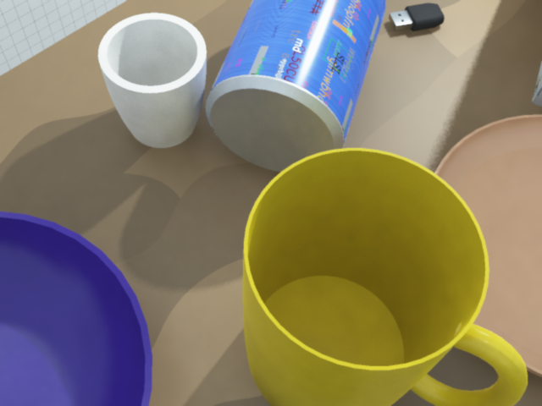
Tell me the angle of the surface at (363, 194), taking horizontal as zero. 90 degrees
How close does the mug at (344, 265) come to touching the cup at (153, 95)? 93 millimeters
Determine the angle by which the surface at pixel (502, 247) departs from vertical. 90 degrees
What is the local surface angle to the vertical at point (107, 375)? 56 degrees
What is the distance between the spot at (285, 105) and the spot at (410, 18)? 158 millimeters
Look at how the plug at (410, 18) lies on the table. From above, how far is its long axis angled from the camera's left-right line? 16 degrees
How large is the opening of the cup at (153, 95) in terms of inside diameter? 46 millimeters
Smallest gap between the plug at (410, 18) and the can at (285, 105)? 30 millimeters
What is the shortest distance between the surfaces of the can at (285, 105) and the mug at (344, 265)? 50 millimeters
